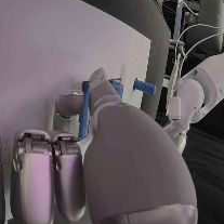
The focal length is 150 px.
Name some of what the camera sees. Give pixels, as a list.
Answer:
- slim blue bar (85, 108)

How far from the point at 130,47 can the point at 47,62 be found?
18.1cm

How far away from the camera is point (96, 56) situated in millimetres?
176

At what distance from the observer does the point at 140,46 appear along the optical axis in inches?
11.98

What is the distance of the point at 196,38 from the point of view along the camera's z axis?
4.142 feet

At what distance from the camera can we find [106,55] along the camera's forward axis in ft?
0.64

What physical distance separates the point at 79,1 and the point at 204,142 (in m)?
2.68

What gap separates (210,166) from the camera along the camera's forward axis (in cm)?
170.2

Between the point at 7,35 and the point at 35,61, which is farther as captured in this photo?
the point at 35,61

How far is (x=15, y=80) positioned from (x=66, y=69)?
5.4cm

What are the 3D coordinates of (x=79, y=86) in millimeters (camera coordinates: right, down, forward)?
(-36, -23, 160)

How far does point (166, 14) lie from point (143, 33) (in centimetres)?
181.5

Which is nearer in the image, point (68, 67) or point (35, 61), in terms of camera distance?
point (35, 61)

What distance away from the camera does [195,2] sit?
45.85 inches

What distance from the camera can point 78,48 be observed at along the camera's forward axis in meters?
0.14

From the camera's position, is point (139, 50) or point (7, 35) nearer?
point (7, 35)

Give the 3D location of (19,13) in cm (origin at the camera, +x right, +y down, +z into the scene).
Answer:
(-6.3, -5.8, 8.0)

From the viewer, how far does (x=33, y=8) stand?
8.9 centimetres
